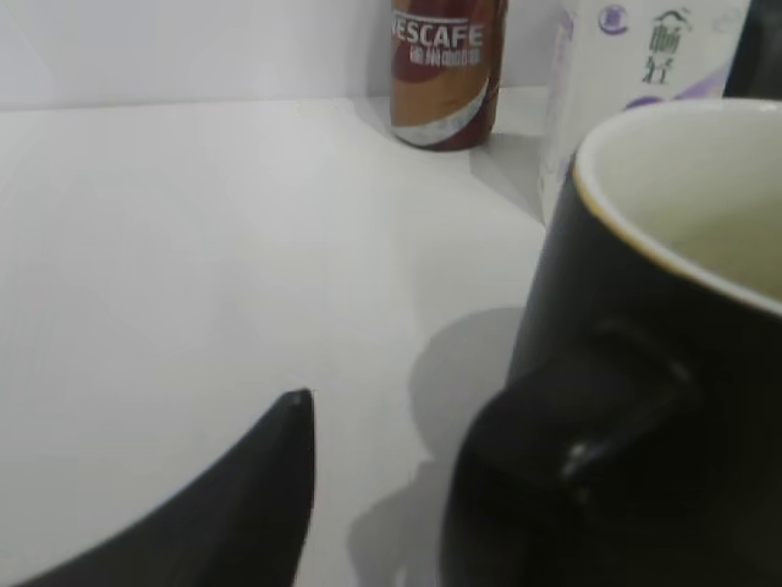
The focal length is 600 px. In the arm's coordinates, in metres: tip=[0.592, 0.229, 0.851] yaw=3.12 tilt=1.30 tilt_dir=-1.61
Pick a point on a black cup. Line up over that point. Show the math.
Black cup: at (623, 464)
Spot straight below the gripper: (397, 534)
Offset right in the image ≈ 0.028 m
Offset up in the image ≈ -0.022 m, after correcting for the viewing angle (in raw pixels, the point is above the landing spot)
Image right, in the arm's axes = (cos(yaw), sin(yaw)) = (cos(3.12), sin(3.12)) = (-1.000, 0.022)
Image up, in the arm's axes = (-sin(yaw), cos(yaw)) = (-0.022, -1.000)
Move = offset right × image right + offset up × image up = 0.028 × (-1.000, 0.022) + (-0.022) × (-0.022, -1.000) = (-0.028, 0.023) m
Target = tip + move = (0.592, 0.229) + (-0.028, 0.023) = (0.564, 0.252) m
Length of the move = √((-0.028)² + 0.023²) = 0.036 m
Lined up before moving (within 0.02 m)? 0.036 ≥ 0.02, so no
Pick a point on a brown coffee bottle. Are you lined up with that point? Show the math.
Brown coffee bottle: at (449, 42)
Spot straight below the gripper: (397, 534)
Offset right in the image ≈ 0.021 m
Offset up in the image ≈ 0.211 m
Image right, in the arm's axes = (cos(yaw), sin(yaw)) = (cos(3.12), sin(3.12)) = (-1.000, 0.022)
Image up, in the arm's axes = (-sin(yaw), cos(yaw)) = (-0.022, -1.000)
Move = offset right × image right + offset up × image up = 0.021 × (-1.000, 0.022) + 0.211 × (-0.022, -1.000) = (-0.026, -0.211) m
Target = tip + move = (0.592, 0.229) + (-0.026, -0.211) = (0.566, 0.018) m
Length of the move = √((-0.026)² + (-0.211)²) = 0.213 m
Lined up (within 0.02 m)? 0.213 ≥ 0.02, so no
